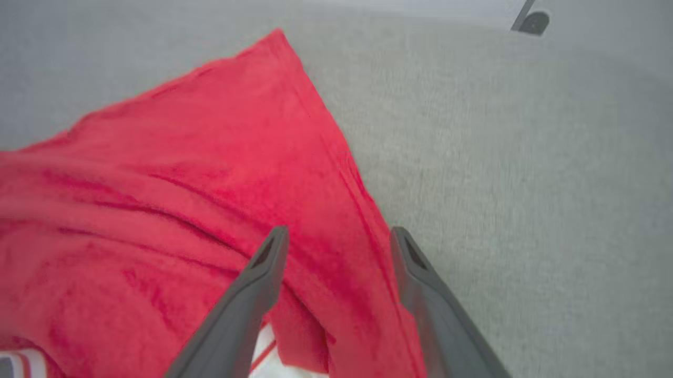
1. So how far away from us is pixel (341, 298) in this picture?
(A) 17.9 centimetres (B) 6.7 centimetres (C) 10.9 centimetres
(A)
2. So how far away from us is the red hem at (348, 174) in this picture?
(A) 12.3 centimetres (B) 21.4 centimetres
(B)
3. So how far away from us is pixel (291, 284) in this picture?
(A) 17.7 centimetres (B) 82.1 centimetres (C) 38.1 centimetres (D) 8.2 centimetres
(A)
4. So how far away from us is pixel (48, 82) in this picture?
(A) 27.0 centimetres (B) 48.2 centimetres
(A)
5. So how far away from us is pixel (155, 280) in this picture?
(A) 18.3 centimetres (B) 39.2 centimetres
(A)
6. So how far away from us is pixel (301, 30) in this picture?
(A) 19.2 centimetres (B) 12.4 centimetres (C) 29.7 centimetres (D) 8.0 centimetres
(C)
